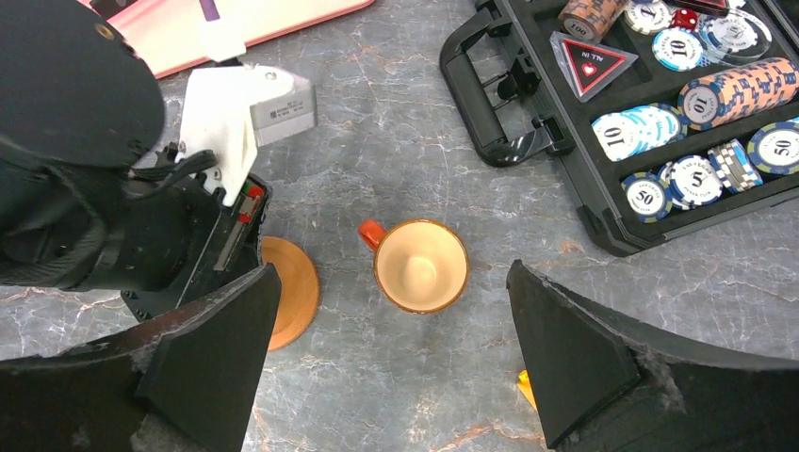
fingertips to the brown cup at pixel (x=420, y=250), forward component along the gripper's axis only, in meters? 0.082 meters
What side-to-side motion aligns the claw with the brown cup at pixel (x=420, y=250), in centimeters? right 1.7 centimeters
